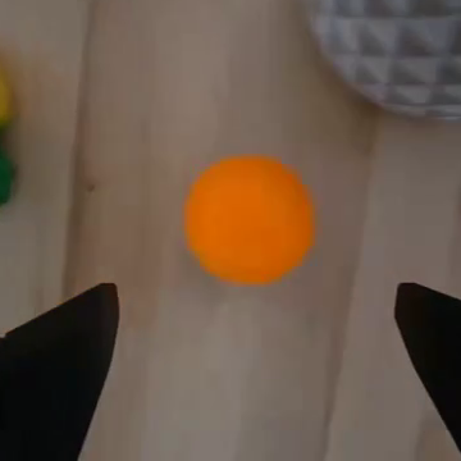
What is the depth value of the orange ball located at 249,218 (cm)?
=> The depth is 15.4 centimetres.
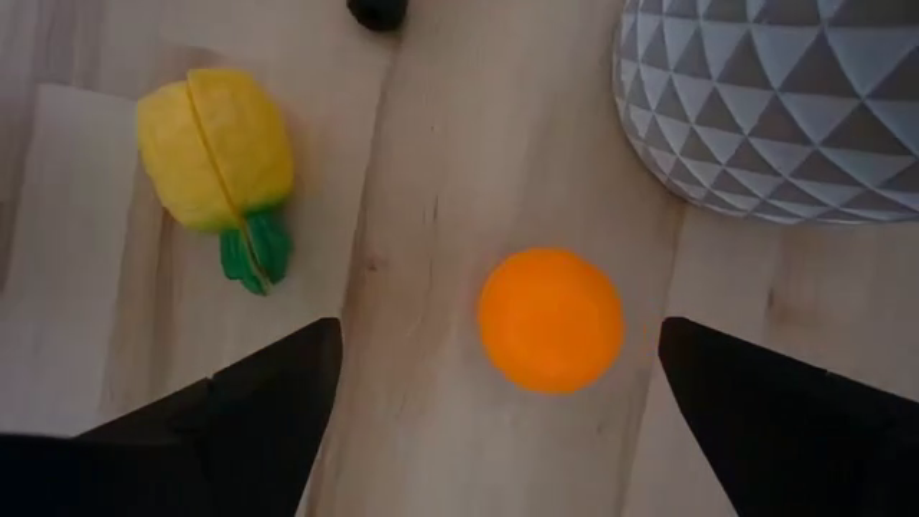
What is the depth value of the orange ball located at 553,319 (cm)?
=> The depth is 16.0 centimetres.
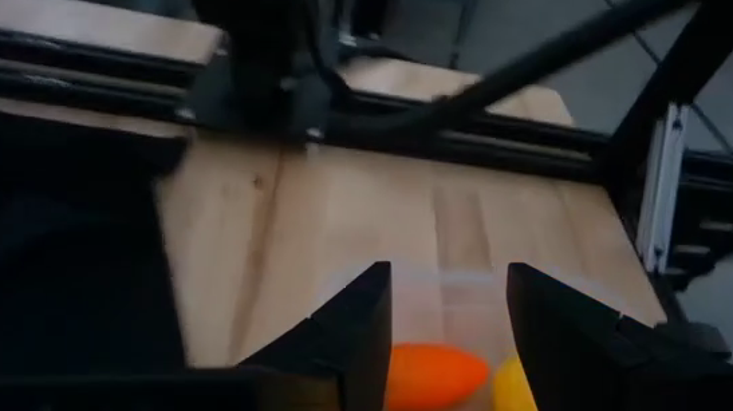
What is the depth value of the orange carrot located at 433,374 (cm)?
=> The depth is 23.8 centimetres.
